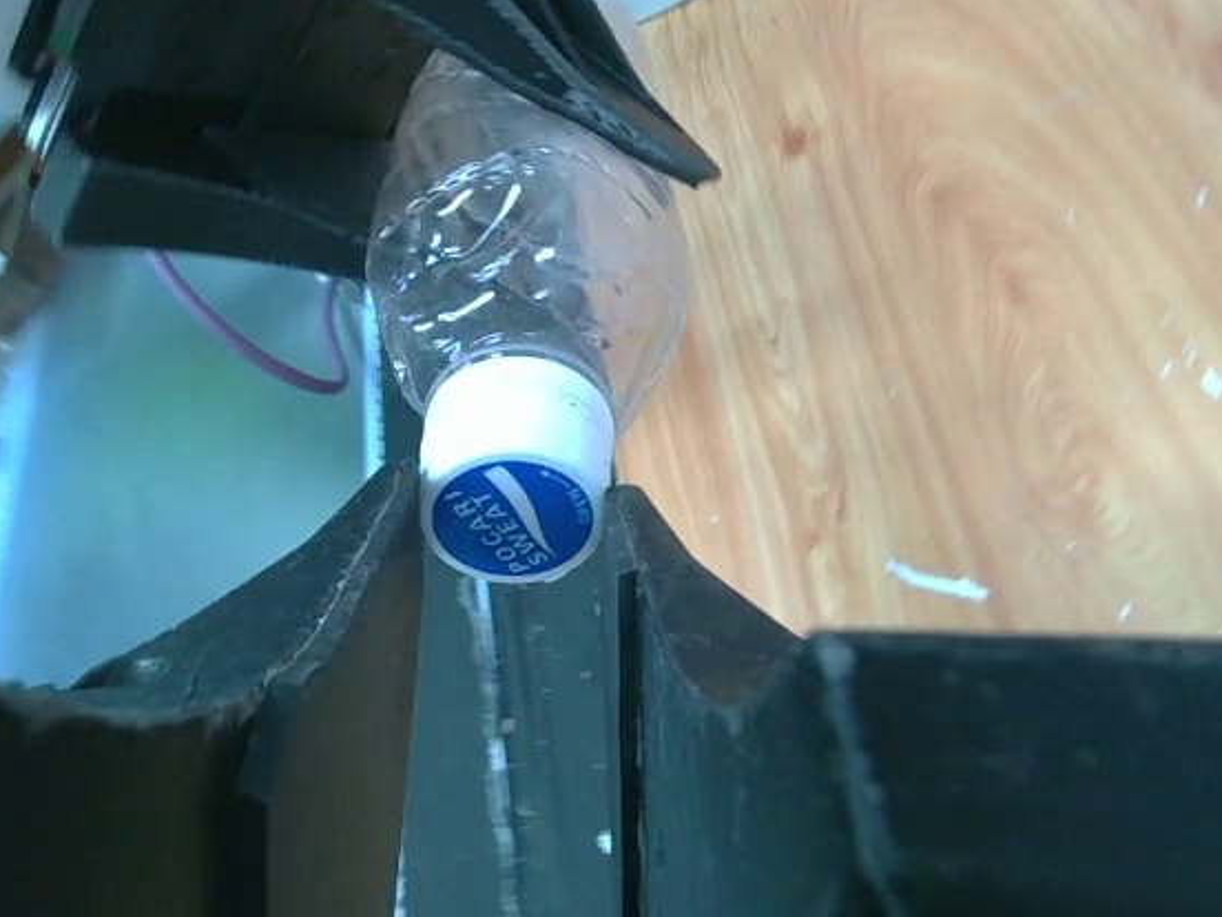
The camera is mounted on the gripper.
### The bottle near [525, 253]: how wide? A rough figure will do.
6 cm

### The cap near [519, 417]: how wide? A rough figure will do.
3 cm

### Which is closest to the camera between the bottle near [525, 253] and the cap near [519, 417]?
The cap

